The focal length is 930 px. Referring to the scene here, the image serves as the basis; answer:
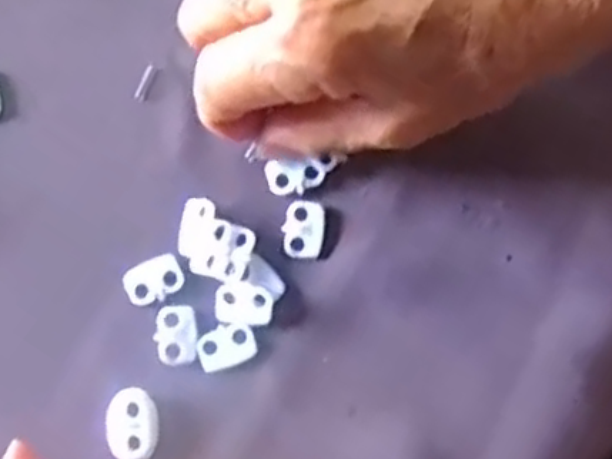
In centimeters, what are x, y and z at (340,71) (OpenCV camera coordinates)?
(0.9, -4.1, 24.2)

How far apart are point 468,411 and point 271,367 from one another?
64mm

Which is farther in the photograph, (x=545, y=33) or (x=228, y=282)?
(x=228, y=282)

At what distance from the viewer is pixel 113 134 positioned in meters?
0.31

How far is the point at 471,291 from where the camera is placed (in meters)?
0.30

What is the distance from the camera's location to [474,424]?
0.29 m

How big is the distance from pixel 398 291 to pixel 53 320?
11.4 cm

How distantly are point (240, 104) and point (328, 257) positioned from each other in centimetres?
6.4

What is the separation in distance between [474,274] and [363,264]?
0.118 ft

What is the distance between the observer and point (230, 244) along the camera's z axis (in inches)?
11.93

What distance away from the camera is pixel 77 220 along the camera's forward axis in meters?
0.31

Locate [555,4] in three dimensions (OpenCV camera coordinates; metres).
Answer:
(0.064, -0.058, 0.240)

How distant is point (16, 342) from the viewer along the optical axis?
1.002 feet

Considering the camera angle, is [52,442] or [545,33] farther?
[52,442]

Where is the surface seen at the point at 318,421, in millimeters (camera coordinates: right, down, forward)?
(4, 61, 295)

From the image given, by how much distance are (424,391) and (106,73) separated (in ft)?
0.49

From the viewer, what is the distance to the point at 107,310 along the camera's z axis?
304mm

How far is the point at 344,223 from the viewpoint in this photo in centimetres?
30.7

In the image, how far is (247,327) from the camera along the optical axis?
0.30 meters

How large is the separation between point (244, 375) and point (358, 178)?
7.5 centimetres
